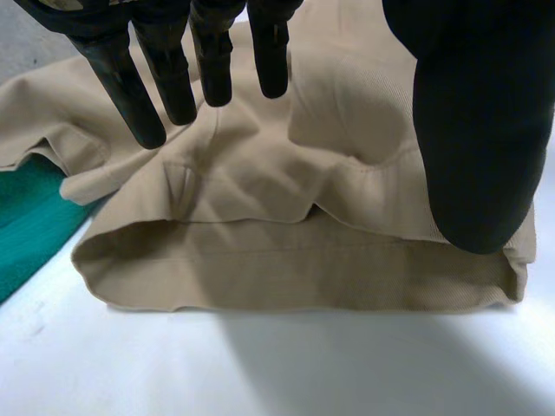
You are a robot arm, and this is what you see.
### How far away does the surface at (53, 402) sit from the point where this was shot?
188 mm

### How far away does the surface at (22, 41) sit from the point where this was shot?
588 mm

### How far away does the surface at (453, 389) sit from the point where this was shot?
167 mm

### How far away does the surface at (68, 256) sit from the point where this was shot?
260 mm

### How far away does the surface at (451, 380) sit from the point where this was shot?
170 mm

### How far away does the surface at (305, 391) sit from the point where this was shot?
177 mm

